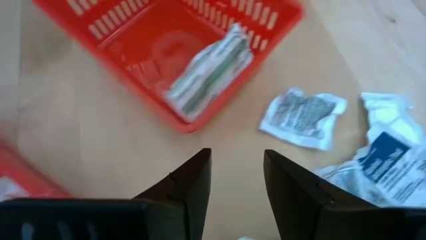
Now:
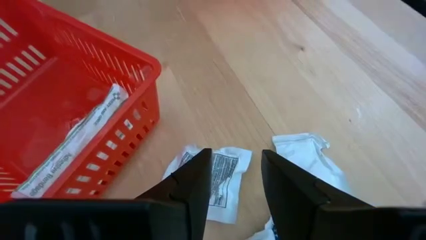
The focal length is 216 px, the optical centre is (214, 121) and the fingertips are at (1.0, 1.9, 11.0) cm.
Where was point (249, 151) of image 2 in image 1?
[344, 100]
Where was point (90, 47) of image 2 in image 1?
out of view
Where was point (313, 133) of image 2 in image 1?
[398, 95]
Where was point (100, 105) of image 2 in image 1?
[222, 40]
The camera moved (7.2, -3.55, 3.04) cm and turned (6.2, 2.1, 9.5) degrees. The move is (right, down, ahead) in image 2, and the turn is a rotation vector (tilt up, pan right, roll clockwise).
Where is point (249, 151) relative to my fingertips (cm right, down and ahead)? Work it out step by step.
Same point in image 1: (344, 100)
Lens distortion: small
With the camera's turn undone = (344, 100) rotated by (-6.2, -2.1, -9.5) degrees = (329, 104)
Parallax in x = 329 − 249 = 80 px
Pixels from centre = 329 − 214 = 115 px
Depth = (focal length × move right − pixels from centre × move ahead) ÷ parallax = (216 × 7.2 − 115 × 3.04) ÷ 80 = (1555.2 − 349.6) ÷ 80 = 1205.6 ÷ 80 = 15.1 cm
Right of the camera = (x − centre x) × depth ÷ focal length = (249 − 214) × 15.1 ÷ 216 = 2.4 cm
Down from the camera = (y − centre y) × depth ÷ focal length = (151 − 121) × 15.1 ÷ 216 = 2.1 cm
Offset = (right, down, depth) − fingertips = (2.4, 2.1, 15.1) − (1.0, 1.9, 11.0) = (1.4, 0.2, 4.1) cm
If I closed now, would that point be between the fingertips? no
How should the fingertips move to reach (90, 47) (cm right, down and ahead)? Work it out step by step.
Same point in image 1: out of view, so can't triangulate
Estimated depth ≈ 14.6 cm
Right of the camera ≈ -8.5 cm
Down from the camera ≈ -5.1 cm
Offset = (right, down, depth) − fingertips = (-8.5, -5.1, 14.6) − (1.0, 1.9, 11.0) = (-9.5, -7.0, 3.6) cm
If I closed now, would that point be between the fingertips? no
